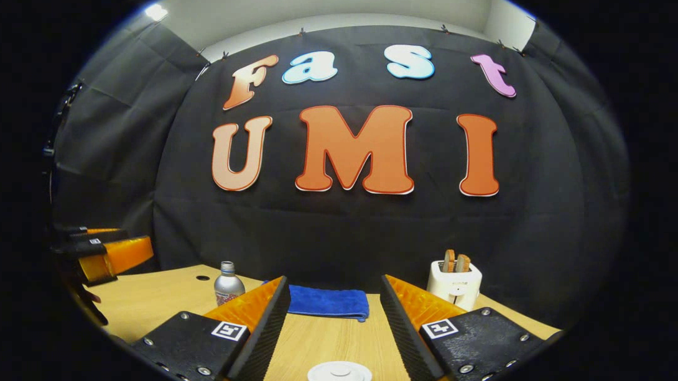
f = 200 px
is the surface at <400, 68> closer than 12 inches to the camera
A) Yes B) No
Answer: B)
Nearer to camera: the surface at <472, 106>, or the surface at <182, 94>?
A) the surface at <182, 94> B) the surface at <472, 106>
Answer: B)
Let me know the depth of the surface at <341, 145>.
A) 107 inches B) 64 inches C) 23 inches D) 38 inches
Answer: C)
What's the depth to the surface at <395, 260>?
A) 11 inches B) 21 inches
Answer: B)
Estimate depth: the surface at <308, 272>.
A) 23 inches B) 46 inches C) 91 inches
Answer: A)
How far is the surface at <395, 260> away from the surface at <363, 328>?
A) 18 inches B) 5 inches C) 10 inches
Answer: C)
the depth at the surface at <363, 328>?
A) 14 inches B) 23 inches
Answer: A)
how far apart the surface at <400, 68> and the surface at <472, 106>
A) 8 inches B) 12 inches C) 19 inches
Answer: B)
